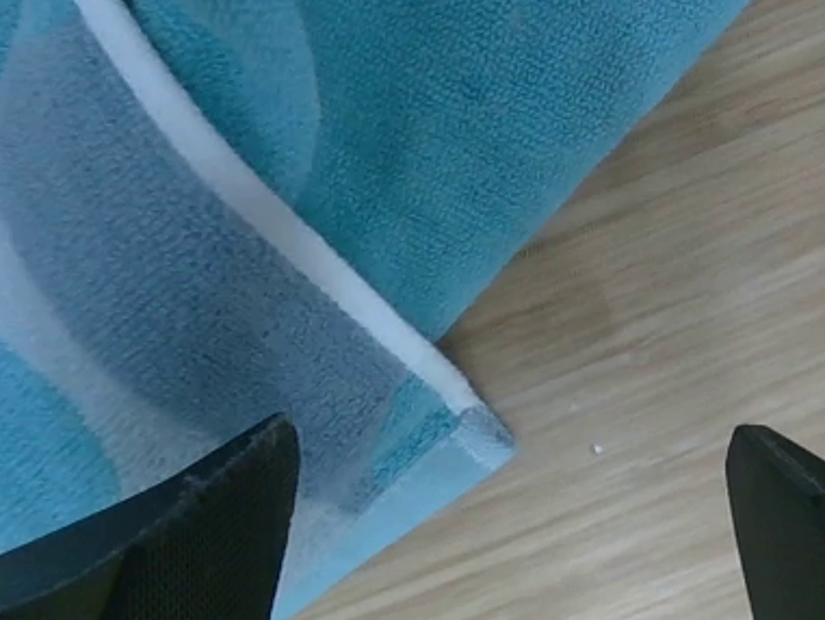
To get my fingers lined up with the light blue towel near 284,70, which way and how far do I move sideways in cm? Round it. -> 3 left
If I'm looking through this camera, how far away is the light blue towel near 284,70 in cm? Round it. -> 12
